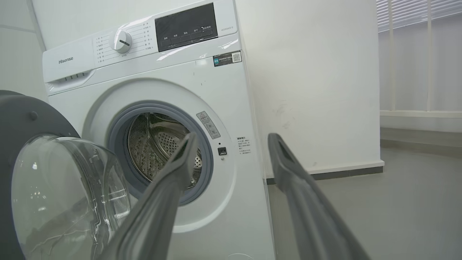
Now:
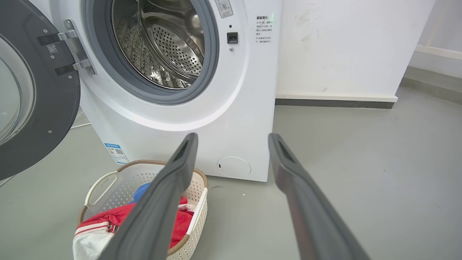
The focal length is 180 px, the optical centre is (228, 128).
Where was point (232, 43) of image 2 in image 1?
[222, 154]
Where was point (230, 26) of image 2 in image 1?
[219, 143]
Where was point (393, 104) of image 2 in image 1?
[382, 167]
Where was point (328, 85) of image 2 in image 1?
[317, 159]
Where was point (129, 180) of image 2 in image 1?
out of view
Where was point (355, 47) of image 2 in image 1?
[329, 126]
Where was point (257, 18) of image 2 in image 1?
[237, 138]
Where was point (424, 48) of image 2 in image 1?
[391, 112]
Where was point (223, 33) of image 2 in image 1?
[215, 148]
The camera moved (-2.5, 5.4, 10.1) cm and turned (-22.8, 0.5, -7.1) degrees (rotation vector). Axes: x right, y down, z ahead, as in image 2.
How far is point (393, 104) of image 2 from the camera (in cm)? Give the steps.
Same point in image 1: (382, 167)
Lens distortion: too large to triangulate
Depth by eye ≈ 93.3 cm
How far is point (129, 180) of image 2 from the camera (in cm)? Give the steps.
Same point in image 1: out of view, so can't triangulate
Depth by eye ≈ 57.0 cm
